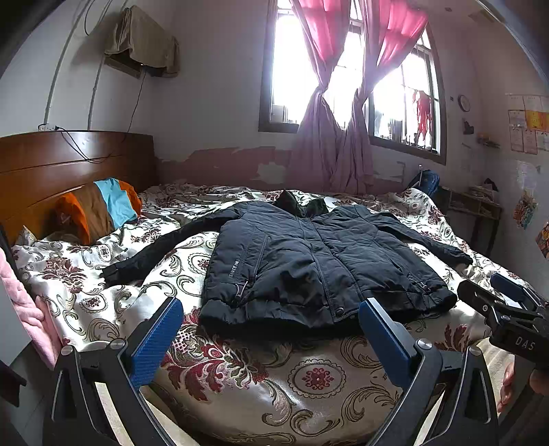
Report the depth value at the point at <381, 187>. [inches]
64.1

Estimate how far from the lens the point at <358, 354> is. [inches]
10.7

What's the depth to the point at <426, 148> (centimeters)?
152.5

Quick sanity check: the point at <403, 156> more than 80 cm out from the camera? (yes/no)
Yes

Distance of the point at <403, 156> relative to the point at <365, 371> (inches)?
75.2

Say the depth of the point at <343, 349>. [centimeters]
28.2

